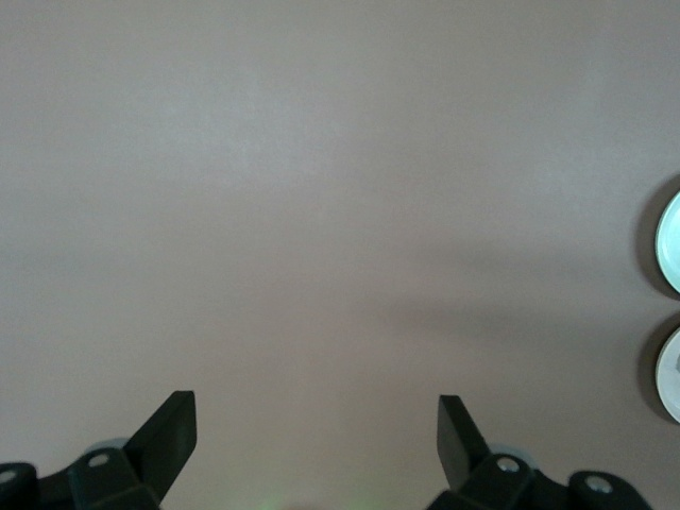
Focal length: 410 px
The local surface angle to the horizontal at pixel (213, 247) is 0 degrees.
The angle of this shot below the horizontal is 80 degrees.
